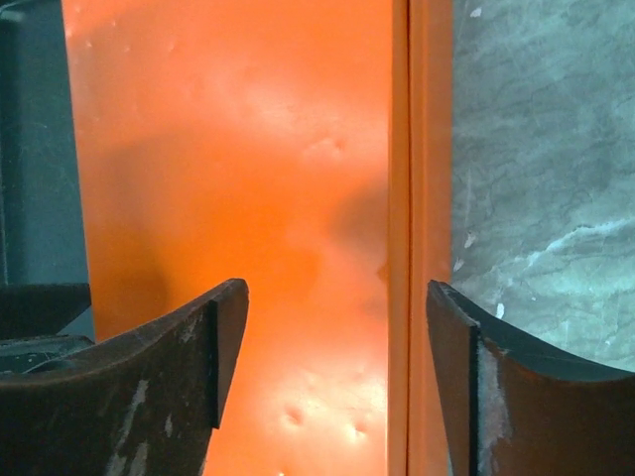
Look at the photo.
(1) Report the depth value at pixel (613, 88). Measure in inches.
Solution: 7.2
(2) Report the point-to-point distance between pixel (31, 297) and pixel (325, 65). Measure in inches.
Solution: 8.6
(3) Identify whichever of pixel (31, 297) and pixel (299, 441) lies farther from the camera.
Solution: pixel (31, 297)
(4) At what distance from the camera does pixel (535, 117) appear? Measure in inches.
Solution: 7.9
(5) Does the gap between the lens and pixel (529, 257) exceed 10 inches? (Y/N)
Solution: N.
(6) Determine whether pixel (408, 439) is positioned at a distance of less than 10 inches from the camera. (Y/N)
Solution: Y.
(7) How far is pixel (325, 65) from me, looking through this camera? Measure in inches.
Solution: 7.0
